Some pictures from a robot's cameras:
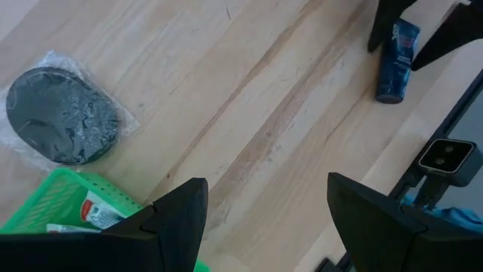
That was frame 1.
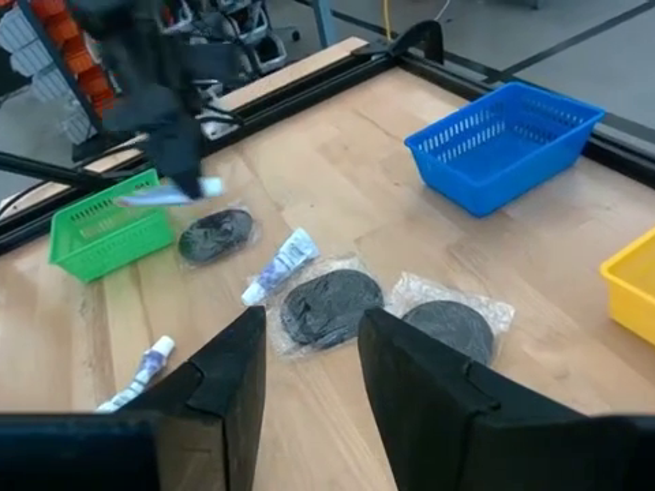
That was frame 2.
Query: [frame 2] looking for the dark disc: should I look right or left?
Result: right
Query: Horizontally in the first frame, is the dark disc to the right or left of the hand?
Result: left
